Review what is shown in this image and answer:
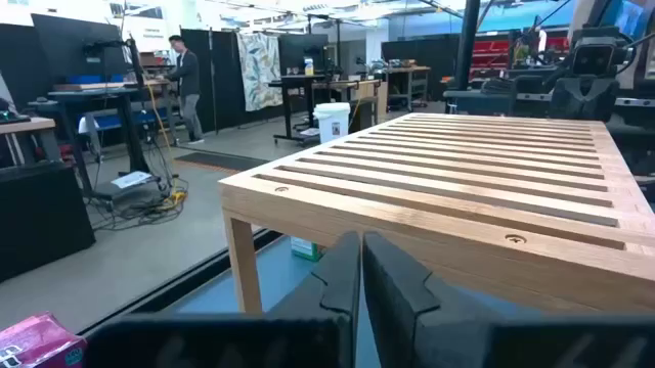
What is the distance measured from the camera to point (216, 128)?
4834 millimetres

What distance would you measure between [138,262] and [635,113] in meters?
2.26

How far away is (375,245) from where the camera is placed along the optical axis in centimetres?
9.2

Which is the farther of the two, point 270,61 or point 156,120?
point 270,61

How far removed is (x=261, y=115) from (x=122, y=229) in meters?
3.47

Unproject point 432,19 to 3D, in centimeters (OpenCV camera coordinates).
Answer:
(167.4, -274.7, 540.4)

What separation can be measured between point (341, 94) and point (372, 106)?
47.6 centimetres

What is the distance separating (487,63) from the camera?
221.50 inches

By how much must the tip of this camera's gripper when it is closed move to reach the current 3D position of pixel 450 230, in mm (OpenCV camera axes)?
(48, 2, 50)

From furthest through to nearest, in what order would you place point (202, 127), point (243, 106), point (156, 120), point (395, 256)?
1. point (243, 106)
2. point (202, 127)
3. point (156, 120)
4. point (395, 256)

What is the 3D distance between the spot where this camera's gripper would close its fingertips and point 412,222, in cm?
6.8

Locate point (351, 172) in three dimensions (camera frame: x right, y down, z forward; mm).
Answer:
(16, -11, 256)

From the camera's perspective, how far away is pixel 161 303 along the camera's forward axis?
1.224 ft

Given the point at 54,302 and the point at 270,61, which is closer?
the point at 54,302

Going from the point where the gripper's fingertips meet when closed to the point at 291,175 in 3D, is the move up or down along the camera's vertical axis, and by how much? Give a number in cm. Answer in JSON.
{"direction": "up", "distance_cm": 2.8}

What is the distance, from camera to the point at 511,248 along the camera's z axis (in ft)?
0.47

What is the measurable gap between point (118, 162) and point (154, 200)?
1238 mm

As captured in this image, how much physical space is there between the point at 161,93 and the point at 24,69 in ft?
4.92

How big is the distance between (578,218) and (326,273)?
0.524ft

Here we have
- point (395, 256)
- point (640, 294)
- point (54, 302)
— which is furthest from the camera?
point (54, 302)

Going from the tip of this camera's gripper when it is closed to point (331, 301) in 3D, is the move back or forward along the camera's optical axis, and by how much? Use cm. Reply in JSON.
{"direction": "back", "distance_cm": 4.7}

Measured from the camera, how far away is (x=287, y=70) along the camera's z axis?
360.3 centimetres

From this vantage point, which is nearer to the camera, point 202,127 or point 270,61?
point 202,127

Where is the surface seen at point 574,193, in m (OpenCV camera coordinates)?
(0.145, 0.004, 0.195)

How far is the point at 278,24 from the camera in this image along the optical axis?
17.360ft

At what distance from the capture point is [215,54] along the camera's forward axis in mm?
4598

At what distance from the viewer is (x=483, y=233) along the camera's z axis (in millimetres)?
156
